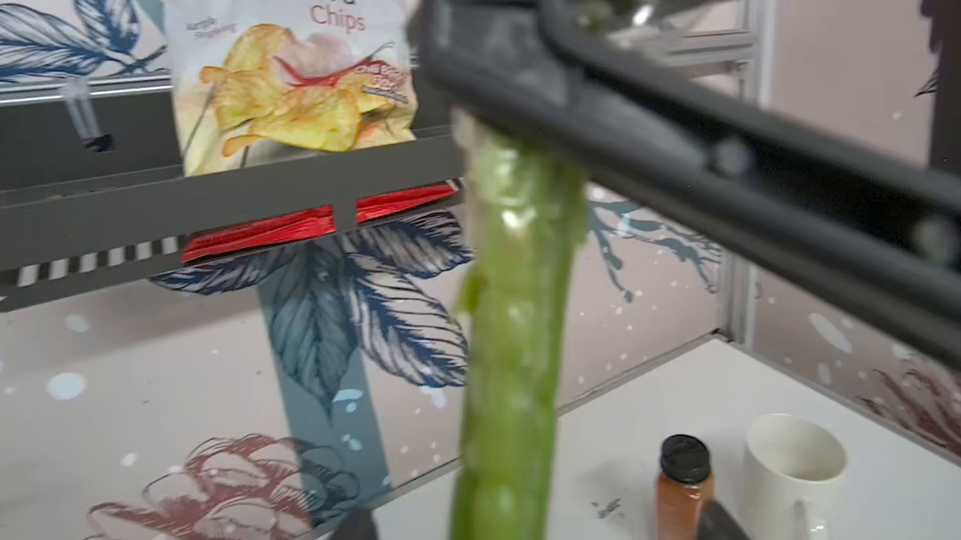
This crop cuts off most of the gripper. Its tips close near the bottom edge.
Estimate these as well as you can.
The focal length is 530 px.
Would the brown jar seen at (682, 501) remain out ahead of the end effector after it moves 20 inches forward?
no
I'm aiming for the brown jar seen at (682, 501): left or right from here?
Confirmed: right.
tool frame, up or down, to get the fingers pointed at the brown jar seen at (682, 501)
Move the gripper down.
